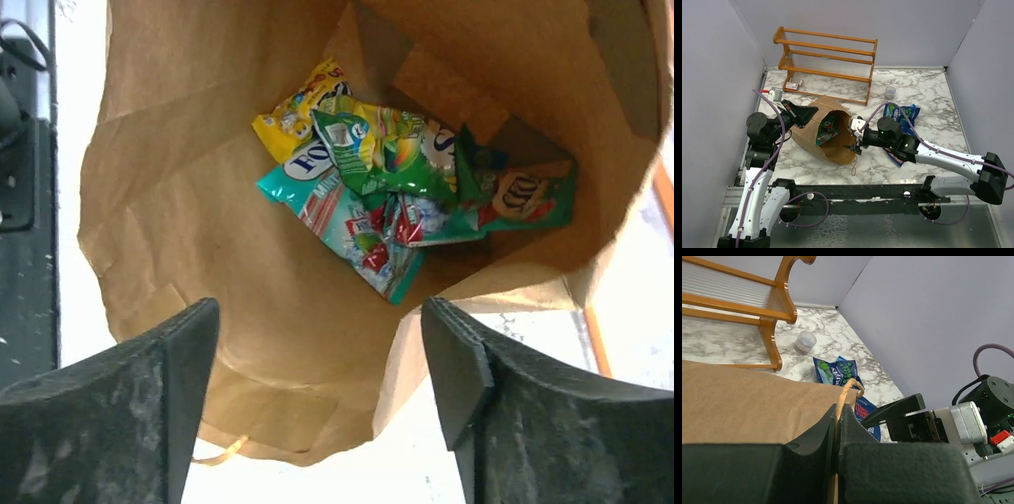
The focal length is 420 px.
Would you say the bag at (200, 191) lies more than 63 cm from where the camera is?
No.
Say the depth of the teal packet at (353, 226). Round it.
35 cm.
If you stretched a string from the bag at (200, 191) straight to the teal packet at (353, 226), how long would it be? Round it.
Just about 13 cm.
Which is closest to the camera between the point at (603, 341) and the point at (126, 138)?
The point at (126, 138), it seems.
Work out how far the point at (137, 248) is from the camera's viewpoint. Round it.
22 cm, roughly.
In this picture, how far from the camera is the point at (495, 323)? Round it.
Roughly 40 cm from the viewpoint.
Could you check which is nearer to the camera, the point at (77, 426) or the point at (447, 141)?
the point at (77, 426)
